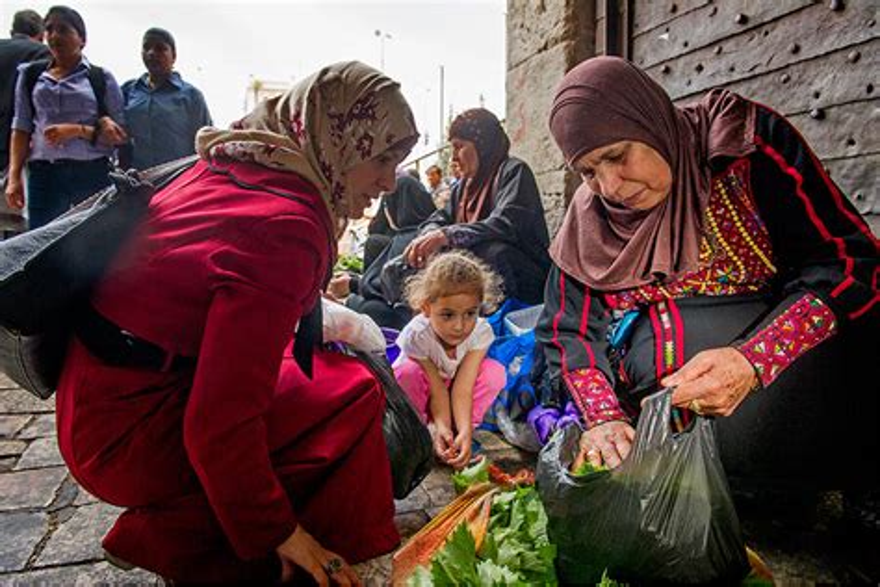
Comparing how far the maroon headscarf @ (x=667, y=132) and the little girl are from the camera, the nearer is the maroon headscarf.
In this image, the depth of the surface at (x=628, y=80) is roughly 146 cm.
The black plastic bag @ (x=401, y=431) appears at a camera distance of 161 cm.
